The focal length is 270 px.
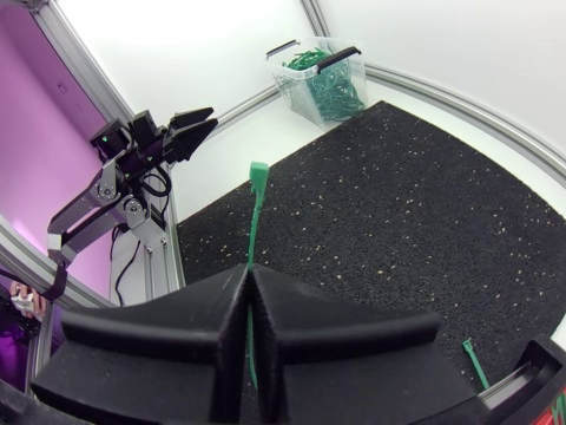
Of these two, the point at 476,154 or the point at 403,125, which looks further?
the point at 403,125

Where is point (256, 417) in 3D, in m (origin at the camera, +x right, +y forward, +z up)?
(-0.025, 0.268, -0.262)

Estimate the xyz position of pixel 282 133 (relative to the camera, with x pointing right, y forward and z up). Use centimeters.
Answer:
(0.1, 69.2, 20.8)

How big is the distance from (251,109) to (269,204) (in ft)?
1.573

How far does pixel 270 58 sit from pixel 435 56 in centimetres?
45.9

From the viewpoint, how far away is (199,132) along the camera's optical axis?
0.412 m

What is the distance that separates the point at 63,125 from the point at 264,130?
2.325 meters

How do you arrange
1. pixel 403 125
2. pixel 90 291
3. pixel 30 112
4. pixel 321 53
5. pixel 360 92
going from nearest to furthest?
pixel 90 291 < pixel 403 125 < pixel 360 92 < pixel 321 53 < pixel 30 112

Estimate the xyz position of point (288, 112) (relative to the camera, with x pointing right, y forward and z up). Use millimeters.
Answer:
(20, 762, 296)

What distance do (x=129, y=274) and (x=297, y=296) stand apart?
0.620 meters

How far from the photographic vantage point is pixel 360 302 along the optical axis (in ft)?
1.093

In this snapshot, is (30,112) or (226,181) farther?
(30,112)

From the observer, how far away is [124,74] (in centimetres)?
64.1

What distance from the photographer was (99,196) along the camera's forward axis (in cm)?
42.1

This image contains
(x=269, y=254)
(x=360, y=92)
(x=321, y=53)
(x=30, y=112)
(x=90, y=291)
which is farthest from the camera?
(x=30, y=112)

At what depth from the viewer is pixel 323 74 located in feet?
1.701

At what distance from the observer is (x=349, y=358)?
0.040 m

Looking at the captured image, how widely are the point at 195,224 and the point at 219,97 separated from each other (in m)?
0.489

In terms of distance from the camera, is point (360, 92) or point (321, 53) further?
point (321, 53)

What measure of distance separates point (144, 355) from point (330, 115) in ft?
2.050

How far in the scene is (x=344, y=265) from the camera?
37.8 cm

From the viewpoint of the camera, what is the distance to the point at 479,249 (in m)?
0.303

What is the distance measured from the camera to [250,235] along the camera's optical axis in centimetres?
48.4
